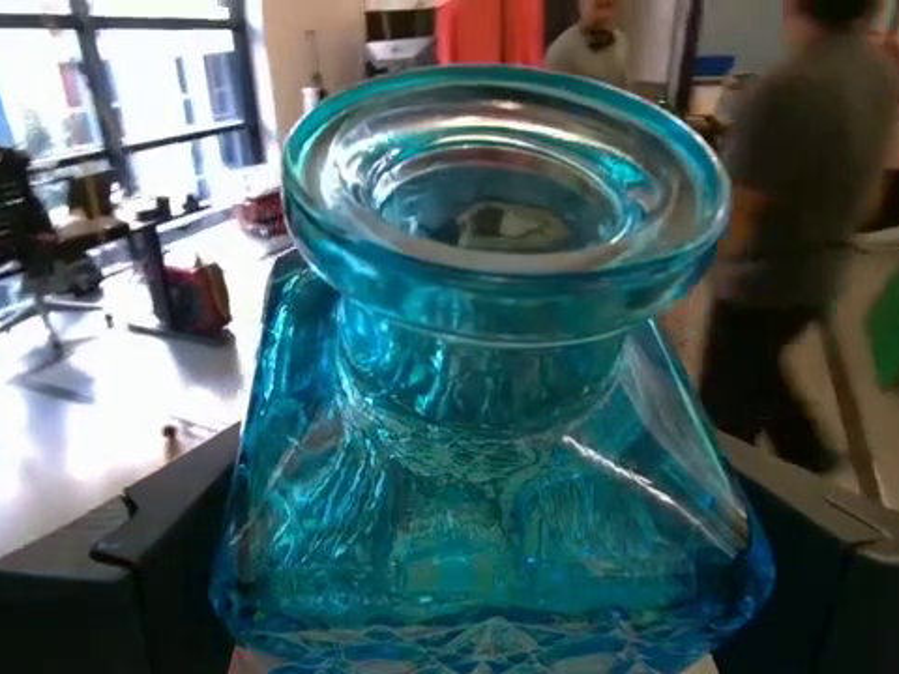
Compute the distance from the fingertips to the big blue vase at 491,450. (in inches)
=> About 1.5 inches
